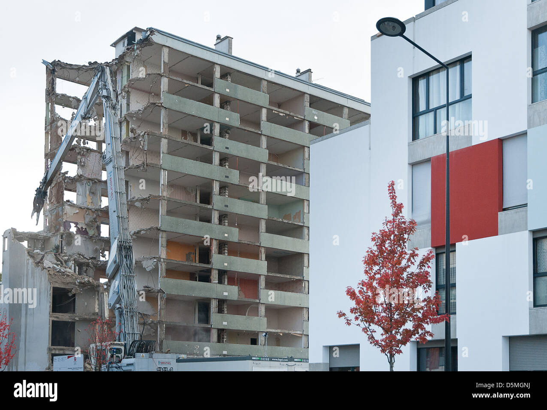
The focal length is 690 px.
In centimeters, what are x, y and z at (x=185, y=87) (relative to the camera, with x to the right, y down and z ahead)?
(-743, -989, 5767)

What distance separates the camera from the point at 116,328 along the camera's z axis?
109 feet

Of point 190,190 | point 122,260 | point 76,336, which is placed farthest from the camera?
point 190,190

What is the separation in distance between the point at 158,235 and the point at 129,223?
8.76 feet

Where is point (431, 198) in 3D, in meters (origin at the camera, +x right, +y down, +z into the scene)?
(5.77, -0.24, 25.12)

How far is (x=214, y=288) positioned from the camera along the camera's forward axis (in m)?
54.2

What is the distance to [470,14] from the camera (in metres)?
24.5

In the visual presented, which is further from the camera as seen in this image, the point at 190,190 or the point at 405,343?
the point at 190,190

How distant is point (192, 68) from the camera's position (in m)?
59.4

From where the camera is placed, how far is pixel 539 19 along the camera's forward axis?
22144 mm

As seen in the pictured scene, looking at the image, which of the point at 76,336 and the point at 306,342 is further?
the point at 306,342

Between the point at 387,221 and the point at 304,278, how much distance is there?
3736cm

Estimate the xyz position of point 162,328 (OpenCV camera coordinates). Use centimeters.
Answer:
(-841, 932, 5170)

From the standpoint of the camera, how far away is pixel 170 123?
5673 centimetres

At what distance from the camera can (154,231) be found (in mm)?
52824

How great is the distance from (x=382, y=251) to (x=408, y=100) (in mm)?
6769

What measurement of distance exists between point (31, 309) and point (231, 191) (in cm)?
1949

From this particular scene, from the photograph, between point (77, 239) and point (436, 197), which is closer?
point (436, 197)

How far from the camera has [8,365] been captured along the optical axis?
4980 cm

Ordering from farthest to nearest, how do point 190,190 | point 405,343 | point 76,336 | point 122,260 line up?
point 190,190
point 76,336
point 122,260
point 405,343

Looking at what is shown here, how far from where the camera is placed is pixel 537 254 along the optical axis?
21.6 metres

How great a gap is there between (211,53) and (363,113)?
19272 mm
